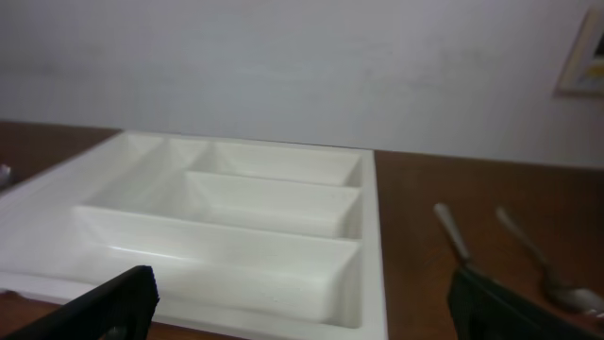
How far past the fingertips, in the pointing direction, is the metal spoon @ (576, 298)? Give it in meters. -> Around 0.151 m to go.
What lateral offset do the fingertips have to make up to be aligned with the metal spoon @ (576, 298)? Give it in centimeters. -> 27.4 cm right, approximately.
